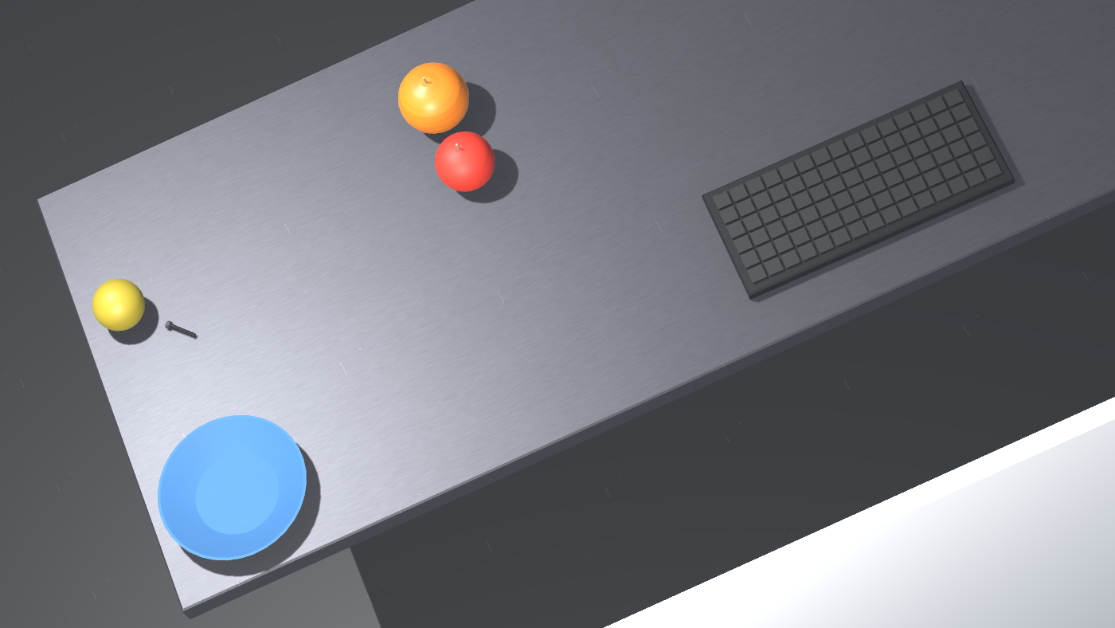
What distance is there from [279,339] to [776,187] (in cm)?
55.6

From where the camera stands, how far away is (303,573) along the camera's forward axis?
3923mm

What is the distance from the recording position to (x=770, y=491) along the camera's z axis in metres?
3.84

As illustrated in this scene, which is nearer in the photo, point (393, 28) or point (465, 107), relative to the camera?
point (465, 107)

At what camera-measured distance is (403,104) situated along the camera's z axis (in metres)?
3.12

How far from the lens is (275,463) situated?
9.934 ft

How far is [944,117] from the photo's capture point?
9.935ft

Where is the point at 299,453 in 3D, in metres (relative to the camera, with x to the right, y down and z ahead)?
(-0.269, 0.146, 3.008)

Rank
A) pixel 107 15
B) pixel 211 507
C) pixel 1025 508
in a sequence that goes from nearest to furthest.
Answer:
pixel 1025 508 < pixel 211 507 < pixel 107 15

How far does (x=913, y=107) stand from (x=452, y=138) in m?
0.49

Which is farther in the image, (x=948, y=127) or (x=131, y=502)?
(x=131, y=502)

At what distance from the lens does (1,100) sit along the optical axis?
14.213 ft

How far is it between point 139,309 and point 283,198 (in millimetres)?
202

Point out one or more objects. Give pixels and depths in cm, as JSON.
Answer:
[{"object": "bolt", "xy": [172, 326], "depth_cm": 311.9}, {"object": "keyboard", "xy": [857, 189], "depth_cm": 301.4}]

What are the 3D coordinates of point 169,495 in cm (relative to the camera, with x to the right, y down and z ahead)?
(-40.7, 19.0, 302.4)

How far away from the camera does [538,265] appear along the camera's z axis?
3.07m

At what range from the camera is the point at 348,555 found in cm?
392.1

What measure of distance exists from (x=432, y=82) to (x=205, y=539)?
545 mm
